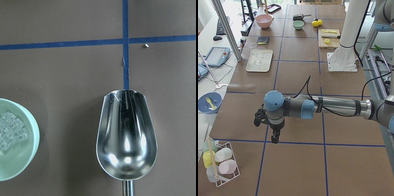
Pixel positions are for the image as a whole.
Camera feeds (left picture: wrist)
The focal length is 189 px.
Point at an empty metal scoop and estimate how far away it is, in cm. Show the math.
Position in the image: (127, 139)
Edge pixels: (96, 142), (156, 142)
Apparent size = 156 - 96 = 60 px
Actual size ≈ 9.9 cm
Depth = focal length * actual size / apparent size = 189 * 9.9 / 60 = 31.2 cm
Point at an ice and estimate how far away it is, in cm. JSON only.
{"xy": [7, 130], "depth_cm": 35.8}
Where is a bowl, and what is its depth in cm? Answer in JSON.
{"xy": [28, 162], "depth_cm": 31.2}
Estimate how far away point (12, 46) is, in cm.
37.1
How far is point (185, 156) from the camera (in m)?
0.335
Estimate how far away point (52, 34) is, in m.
0.363
